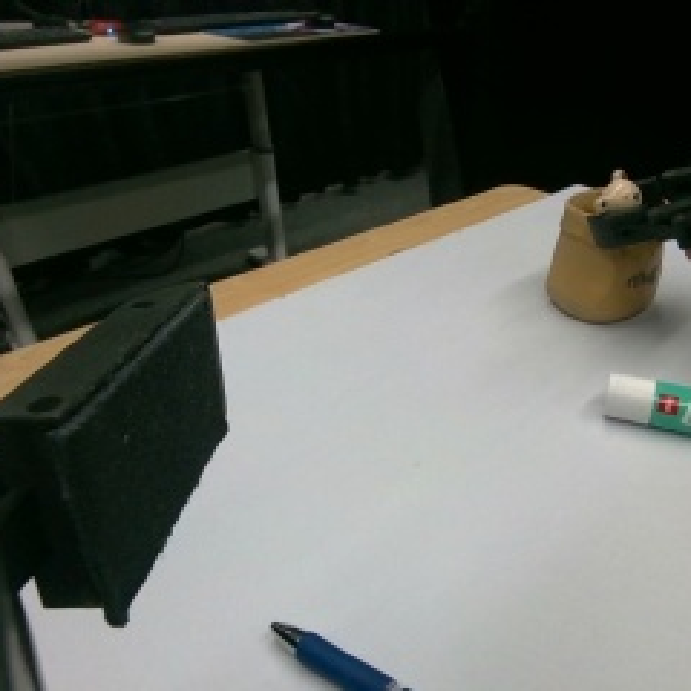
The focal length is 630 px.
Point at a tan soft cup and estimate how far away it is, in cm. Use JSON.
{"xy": [603, 280], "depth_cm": 43.6}
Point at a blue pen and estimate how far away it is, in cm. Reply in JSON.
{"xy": [312, 646], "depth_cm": 23.3}
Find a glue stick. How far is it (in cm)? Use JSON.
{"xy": [672, 407], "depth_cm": 34.1}
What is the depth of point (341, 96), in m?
2.410
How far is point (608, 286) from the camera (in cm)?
43.7
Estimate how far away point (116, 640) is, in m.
0.247
